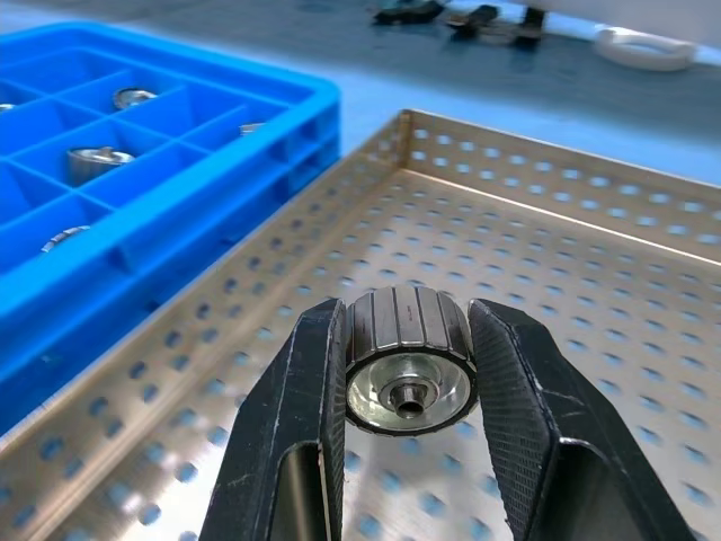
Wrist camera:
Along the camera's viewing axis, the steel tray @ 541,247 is 0.242 m out.
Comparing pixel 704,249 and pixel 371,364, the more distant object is pixel 704,249.
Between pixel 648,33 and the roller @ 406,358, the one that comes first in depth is the roller @ 406,358.
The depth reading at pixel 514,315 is 0.084 m.
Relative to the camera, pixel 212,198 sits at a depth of 0.179 m.
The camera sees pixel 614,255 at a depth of 0.240 m.
